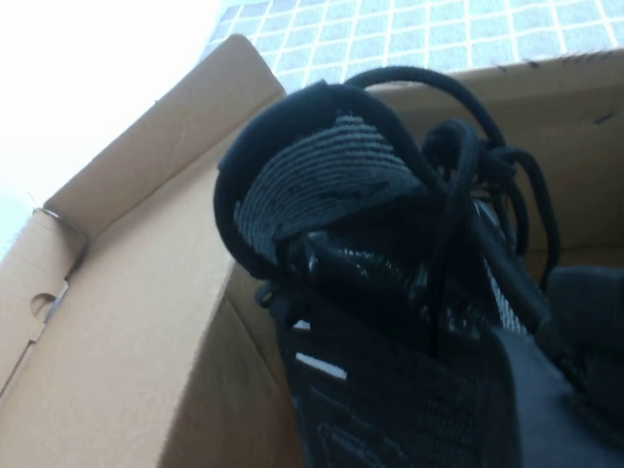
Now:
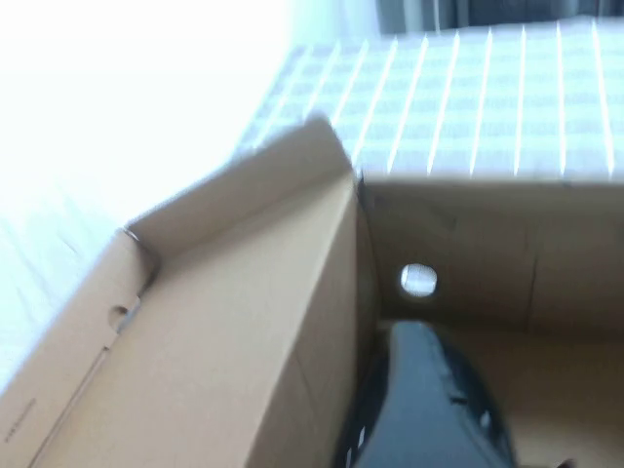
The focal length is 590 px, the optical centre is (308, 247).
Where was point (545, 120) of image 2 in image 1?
[496, 40]
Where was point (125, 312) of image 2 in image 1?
[52, 300]
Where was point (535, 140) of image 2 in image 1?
[488, 62]
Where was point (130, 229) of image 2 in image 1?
[48, 207]
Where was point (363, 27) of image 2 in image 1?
out of view
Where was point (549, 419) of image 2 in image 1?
hidden
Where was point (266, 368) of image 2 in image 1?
[198, 323]
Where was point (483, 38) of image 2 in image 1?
out of view
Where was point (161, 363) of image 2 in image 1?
[86, 344]
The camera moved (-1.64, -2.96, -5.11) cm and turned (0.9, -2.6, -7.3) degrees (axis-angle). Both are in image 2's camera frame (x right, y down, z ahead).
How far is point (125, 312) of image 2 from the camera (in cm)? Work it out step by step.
In image 1: (52, 300)
Lens distortion: small
Corrected for the turn = (52, 300) rotated by (-0.9, 2.6, 7.3) degrees = (78, 278)
Parallax in x = 78 - 125 = -47 px
Pixels from centre = 78 - 308 = -230 px
Depth = (focal length × move right - pixels from centre × move ahead) / parallax = (590 × (-1.64) - (-230) × (-5.11)) / (-47) = (-967.6 - 1175.3) / (-47) = -2142.9 / (-47) = 45.6 cm
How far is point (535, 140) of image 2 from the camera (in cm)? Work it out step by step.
In image 1: (488, 62)
Lens distortion: small
Corrected for the turn = (488, 62) rotated by (-0.9, 2.6, 7.3) degrees = (539, 96)
Parallax in y = 96 - 140 = -44 px
Pixels from centre = 96 - 247 = -151 px
Depth = (focal length × move down - pixels from centre × move ahead) / parallax = (590 × (-2.96) - (-151) × (-5.11)) / (-44) = (-1746.4 - 771.61) / (-44) = -2518.01 / (-44) = 57.2 cm
